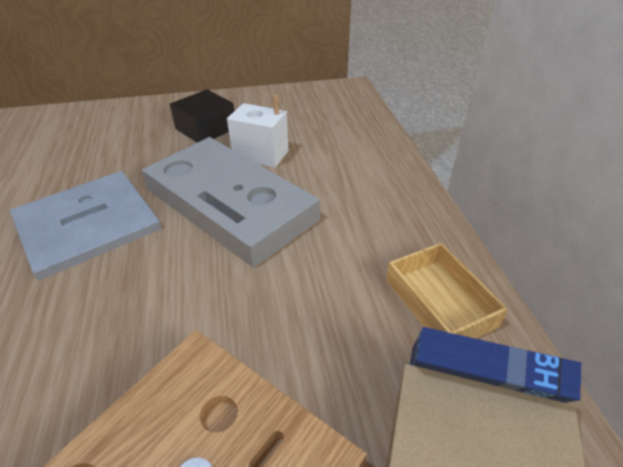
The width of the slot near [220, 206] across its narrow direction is 0.013 m.
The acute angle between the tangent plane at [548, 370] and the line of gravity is 66°.
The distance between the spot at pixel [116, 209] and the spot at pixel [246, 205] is 0.161 m.
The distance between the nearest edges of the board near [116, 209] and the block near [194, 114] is 0.120 m.
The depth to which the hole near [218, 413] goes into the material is 0.011 m.
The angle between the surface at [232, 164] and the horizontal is 0°.
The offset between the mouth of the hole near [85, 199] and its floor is 0.005 m.
